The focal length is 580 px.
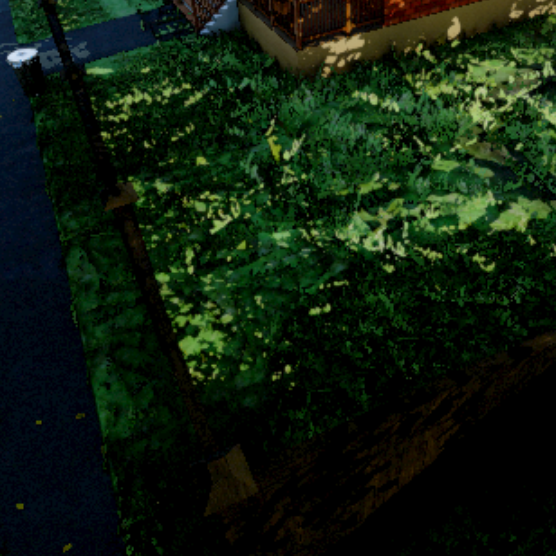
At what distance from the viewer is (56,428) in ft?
22.5

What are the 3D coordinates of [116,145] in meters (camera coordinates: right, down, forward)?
(-3.12, -2.58, 10.86)

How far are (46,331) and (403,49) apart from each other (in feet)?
30.5

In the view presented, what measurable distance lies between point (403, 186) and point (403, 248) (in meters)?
1.44

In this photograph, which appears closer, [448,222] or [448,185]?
[448,222]

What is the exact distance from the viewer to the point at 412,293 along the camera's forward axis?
7513mm

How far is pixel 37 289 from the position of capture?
8445 millimetres

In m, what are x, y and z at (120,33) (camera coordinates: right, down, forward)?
(-4.14, -6.43, 14.52)

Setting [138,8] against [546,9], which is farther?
[138,8]

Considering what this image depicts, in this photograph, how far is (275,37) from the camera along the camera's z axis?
1206 cm

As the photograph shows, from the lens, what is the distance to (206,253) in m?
8.55

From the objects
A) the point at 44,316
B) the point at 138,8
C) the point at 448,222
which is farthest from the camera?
the point at 138,8

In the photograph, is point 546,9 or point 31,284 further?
point 546,9

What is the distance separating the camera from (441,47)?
471 inches

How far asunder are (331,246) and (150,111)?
5.52 meters

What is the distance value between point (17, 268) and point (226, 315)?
11.6 feet

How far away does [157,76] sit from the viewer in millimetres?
12482

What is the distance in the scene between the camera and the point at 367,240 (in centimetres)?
824

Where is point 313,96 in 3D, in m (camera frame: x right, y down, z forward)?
(0.70, -3.69, 11.38)

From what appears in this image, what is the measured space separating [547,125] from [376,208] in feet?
12.3

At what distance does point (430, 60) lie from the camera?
12.1 metres

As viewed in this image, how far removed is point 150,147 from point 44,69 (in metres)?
5.15

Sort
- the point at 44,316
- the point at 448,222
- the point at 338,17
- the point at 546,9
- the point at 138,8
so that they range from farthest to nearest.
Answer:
the point at 138,8, the point at 546,9, the point at 338,17, the point at 448,222, the point at 44,316
